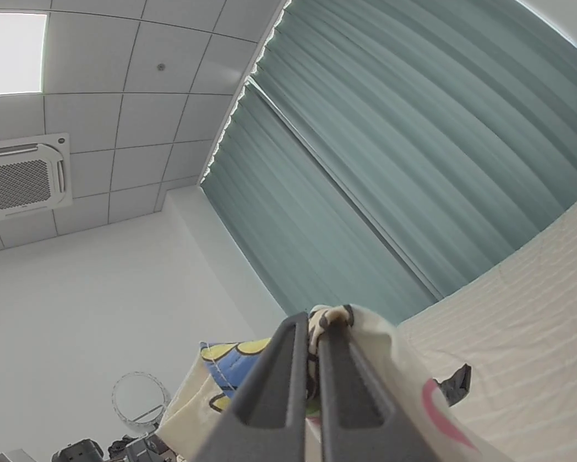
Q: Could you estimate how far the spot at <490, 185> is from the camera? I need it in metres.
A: Around 1.489 m.
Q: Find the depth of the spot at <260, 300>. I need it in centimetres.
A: Around 311.8 cm.
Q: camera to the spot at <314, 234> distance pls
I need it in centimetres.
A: Around 256.9 cm.
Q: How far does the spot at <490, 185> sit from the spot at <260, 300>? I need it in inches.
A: Around 96.2 in.
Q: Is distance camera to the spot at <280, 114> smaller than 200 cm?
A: No.
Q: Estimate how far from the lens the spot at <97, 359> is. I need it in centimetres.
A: Around 233.5 cm.
